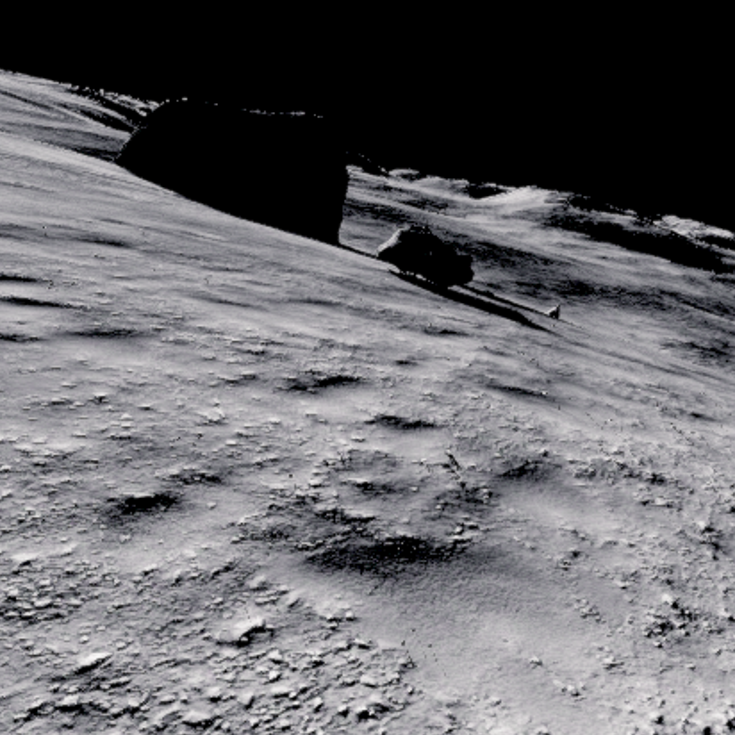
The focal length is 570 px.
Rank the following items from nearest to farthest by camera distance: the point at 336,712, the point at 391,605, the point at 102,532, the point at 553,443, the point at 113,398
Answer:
the point at 336,712 → the point at 391,605 → the point at 102,532 → the point at 113,398 → the point at 553,443

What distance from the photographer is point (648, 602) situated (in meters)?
3.02

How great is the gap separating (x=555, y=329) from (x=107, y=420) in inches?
449

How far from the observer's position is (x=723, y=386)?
11978 millimetres

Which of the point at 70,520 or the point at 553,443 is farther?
the point at 553,443

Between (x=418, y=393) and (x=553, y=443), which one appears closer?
(x=553, y=443)

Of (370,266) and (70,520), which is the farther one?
(370,266)

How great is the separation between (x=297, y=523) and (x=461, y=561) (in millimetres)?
957

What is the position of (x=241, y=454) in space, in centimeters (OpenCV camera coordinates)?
(-82, 60, 394)

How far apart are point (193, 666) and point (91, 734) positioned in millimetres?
388

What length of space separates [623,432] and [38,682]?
18.6 ft

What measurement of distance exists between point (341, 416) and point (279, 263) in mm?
8555

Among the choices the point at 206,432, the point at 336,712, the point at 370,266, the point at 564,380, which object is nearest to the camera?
the point at 336,712

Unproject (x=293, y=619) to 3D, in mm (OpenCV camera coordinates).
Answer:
(-322, 1132, 2524)

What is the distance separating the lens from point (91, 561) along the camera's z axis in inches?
107

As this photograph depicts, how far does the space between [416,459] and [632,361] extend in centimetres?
916

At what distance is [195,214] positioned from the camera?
1764cm

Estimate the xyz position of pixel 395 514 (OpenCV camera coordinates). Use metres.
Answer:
(0.18, 0.93, 3.50)

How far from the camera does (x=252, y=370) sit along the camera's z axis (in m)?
5.59

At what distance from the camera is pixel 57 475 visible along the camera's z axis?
337cm

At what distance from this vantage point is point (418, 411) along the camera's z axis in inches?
209

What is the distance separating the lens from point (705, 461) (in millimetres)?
5633

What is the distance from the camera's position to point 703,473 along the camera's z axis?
203 inches
